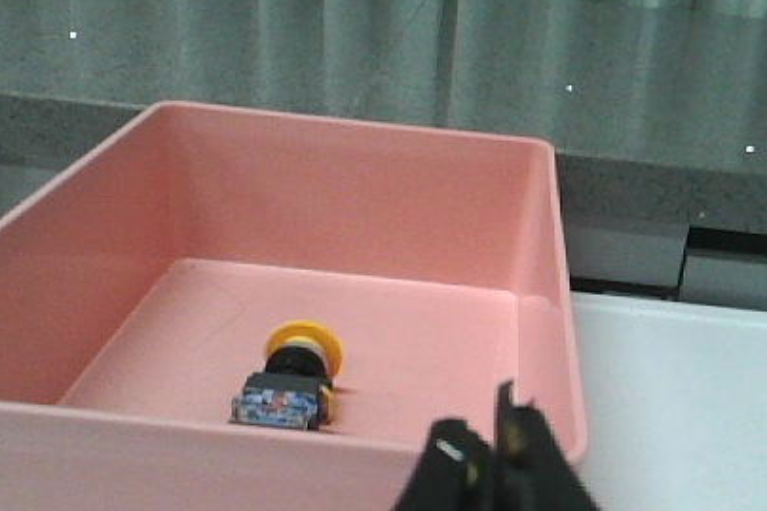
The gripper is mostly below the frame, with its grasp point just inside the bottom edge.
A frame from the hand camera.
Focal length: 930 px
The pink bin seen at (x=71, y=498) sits 22.7 centimetres from the gripper's fingertips.
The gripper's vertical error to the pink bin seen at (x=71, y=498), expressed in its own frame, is 11.2 centimetres down.
